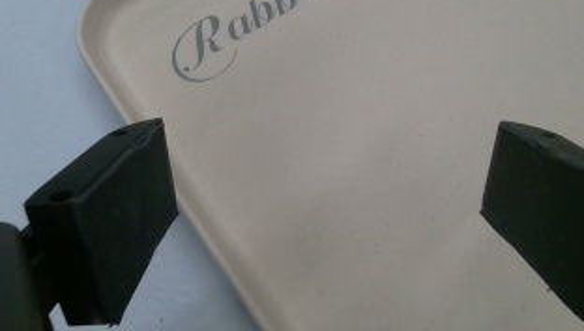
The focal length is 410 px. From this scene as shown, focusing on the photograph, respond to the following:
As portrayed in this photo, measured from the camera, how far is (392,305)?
14.1 centimetres

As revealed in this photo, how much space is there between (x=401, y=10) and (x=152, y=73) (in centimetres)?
12.0

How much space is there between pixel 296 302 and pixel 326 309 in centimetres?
1.1

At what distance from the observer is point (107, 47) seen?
0.192 metres

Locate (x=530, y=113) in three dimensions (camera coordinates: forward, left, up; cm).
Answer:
(17.0, -10.2, 2.2)

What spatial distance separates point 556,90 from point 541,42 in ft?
0.086

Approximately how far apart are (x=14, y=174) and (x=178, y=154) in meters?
0.069

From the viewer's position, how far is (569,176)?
7.4cm

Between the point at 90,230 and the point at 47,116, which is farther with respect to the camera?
the point at 47,116

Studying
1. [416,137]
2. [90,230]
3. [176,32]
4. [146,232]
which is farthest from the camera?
[176,32]

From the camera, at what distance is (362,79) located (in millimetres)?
180

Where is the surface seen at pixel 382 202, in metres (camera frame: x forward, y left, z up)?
(0.157, -0.035, -0.015)

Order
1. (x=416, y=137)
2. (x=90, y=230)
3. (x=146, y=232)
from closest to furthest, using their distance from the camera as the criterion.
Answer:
(x=90, y=230)
(x=146, y=232)
(x=416, y=137)

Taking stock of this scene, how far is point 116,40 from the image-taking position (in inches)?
7.64

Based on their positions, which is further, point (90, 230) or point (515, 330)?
point (515, 330)

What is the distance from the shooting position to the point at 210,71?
0.605 feet

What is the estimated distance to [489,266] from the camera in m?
0.145

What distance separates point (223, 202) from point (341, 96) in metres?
0.068

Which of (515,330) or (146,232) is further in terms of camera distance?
(515,330)

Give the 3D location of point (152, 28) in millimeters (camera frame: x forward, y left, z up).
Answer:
(196, 65, 64)

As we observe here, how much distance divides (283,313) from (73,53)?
0.502ft

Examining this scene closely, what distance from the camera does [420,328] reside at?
5.42 inches

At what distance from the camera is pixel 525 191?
3.36 inches
